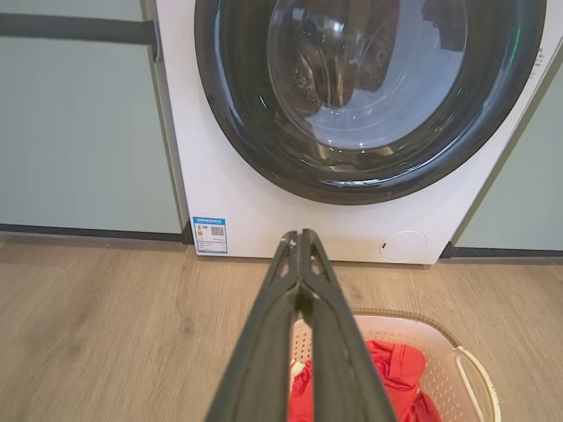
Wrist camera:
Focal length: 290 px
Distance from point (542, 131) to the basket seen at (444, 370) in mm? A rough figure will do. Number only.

482

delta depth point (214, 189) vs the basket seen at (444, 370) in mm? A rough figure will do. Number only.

144

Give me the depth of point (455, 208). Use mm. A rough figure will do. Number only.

604

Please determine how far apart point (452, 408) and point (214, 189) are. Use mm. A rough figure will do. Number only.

540

